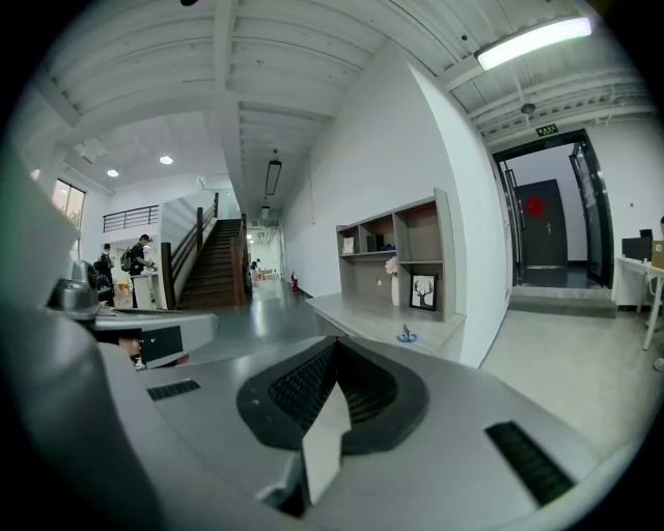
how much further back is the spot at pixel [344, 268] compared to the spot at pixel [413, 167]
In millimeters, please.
577 millimetres.

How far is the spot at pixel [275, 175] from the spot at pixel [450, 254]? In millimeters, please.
2789 millimetres.

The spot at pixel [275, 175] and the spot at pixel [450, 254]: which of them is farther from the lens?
The spot at pixel [275, 175].

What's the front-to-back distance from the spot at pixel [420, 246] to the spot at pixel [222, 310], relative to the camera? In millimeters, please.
1506 millimetres.

